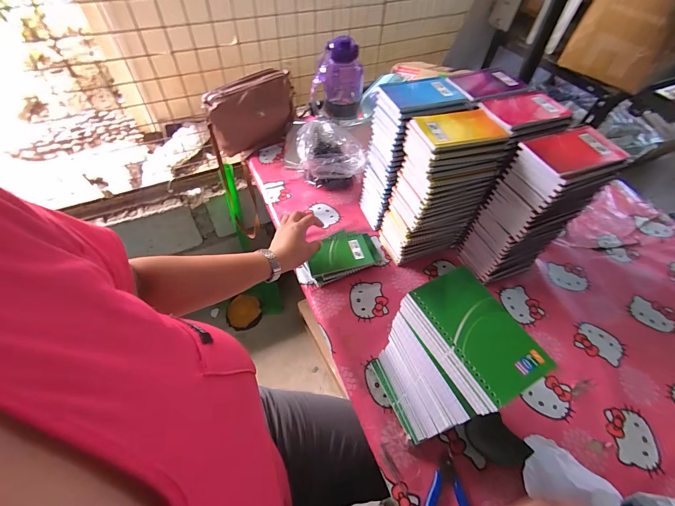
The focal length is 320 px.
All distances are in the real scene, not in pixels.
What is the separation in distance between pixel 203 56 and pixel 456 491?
3.406 ft

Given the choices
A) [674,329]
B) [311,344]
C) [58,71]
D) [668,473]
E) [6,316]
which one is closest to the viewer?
[6,316]

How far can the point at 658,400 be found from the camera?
0.52 meters

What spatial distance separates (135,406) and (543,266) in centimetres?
74.0

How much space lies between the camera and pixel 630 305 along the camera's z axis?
627mm

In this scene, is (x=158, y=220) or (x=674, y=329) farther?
(x=158, y=220)

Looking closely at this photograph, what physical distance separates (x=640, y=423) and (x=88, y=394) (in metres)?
0.72

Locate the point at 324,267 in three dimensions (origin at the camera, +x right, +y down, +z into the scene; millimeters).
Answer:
(-28, 31, 665)

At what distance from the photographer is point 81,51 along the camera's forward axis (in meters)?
0.70

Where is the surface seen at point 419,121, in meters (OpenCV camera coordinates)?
(0.133, -0.213, 0.513)

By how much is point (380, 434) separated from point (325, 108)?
86.0cm

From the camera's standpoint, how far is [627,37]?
780 millimetres

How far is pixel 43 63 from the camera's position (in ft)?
2.27

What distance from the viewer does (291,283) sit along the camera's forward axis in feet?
4.53

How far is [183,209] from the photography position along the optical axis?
1.04 m

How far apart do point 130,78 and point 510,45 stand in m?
1.12

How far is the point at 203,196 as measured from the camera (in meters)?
1.04

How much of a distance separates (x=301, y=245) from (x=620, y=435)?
58.3cm

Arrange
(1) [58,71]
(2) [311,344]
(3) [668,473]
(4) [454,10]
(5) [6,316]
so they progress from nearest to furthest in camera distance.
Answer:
(5) [6,316], (3) [668,473], (1) [58,71], (4) [454,10], (2) [311,344]

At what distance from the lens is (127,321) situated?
22.4cm

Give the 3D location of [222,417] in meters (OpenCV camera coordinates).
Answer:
(-0.089, 0.127, 0.244)

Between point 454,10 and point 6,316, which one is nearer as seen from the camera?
point 6,316

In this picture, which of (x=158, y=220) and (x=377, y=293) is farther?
(x=158, y=220)
